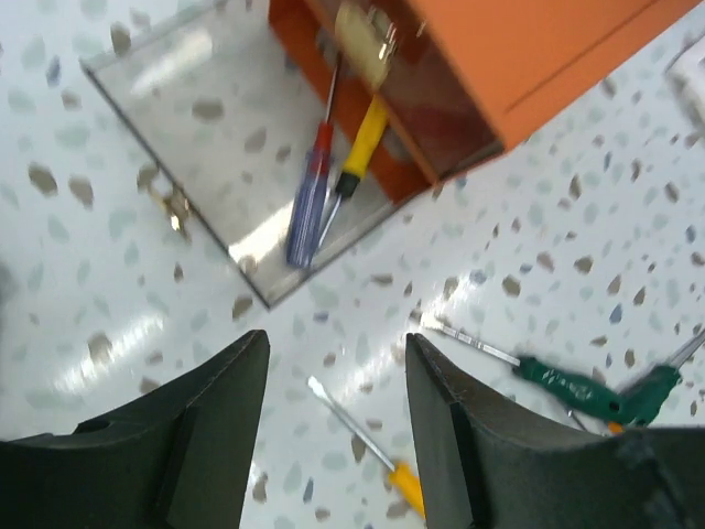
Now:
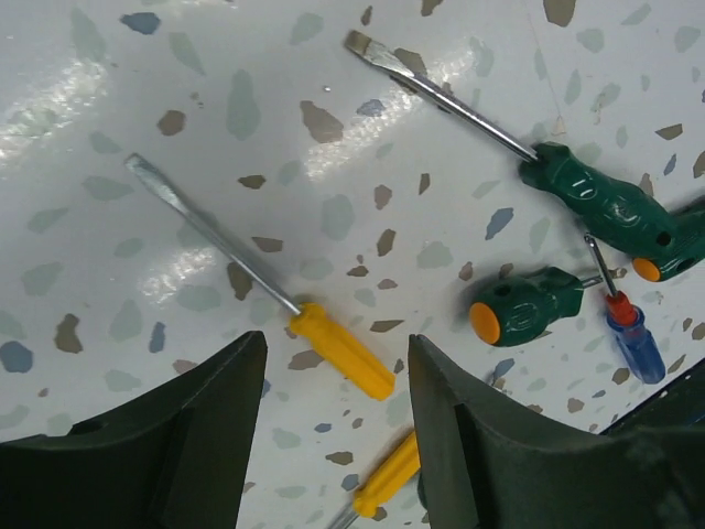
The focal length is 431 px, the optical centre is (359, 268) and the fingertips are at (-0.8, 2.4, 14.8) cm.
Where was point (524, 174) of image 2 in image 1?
[515, 373]
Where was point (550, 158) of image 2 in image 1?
[527, 362]
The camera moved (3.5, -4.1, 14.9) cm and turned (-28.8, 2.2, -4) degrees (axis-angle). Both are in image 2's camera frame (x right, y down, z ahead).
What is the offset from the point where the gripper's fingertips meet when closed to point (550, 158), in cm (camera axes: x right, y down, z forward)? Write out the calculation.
Same point in image 1: (527, 362)
Lens distortion: small
Without the rotation = (527, 362) rotated by (28.8, -2.2, 4) degrees = (511, 152)
Parallax in x = 511 - 550 = -39 px
Pixels from centre = 511 - 359 = 152 px
Depth = (focal length × move right - pixels from centre × move ahead) / parallax = (431 × 3.5 - 152 × 14.9) / (-39) = (1508.5 - 2264.8) / (-39) = -756.3 / (-39) = 19.4 cm
Right of the camera = (x - centre x) × depth / focal length = (550 - 359) × 19.4 / 431 = 8.6 cm
Down from the camera = (y - centre y) × depth / focal length = (158 - 268) × 19.4 / 431 = -5.0 cm
From the fingertips = (right, down, depth) - fingertips = (8.6, -5.0, 19.4) - (-0.8, 2.4, 14.8) = (9.4, -7.4, 4.6) cm
Between the fingers? no
